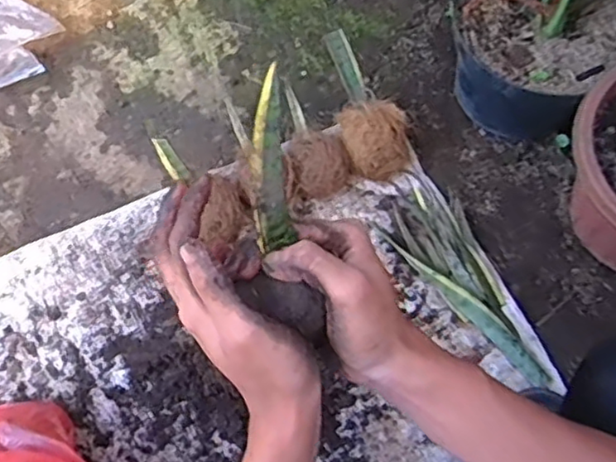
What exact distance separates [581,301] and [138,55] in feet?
2.716

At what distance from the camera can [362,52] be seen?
3.733ft

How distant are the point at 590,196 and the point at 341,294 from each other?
1.907 ft

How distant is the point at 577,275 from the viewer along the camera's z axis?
39.67 inches

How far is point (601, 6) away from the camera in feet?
3.154

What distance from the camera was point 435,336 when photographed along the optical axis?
95.2cm

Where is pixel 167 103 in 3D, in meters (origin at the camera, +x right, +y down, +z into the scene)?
(-0.241, -0.218, 1.081)

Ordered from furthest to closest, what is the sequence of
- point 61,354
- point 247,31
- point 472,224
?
point 247,31
point 472,224
point 61,354

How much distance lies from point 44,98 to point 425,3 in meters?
0.705

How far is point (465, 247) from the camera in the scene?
3.253 ft

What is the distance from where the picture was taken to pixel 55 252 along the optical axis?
0.953 m

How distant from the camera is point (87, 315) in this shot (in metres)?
0.939

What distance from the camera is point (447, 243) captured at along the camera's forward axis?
99.0 cm

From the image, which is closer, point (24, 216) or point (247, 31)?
point (24, 216)

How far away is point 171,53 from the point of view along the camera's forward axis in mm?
1123

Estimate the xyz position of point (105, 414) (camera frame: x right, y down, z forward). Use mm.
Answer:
(-286, 258, 897)

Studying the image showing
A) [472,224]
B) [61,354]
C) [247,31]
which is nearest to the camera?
[61,354]

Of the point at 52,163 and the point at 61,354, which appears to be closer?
the point at 61,354

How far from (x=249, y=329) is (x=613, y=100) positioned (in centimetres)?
74.3

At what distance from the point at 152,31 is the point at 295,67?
27.0 cm

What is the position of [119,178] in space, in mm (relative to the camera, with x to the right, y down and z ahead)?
(-304, -85, 1014)

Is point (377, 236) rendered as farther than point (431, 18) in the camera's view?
No

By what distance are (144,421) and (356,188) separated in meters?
0.471
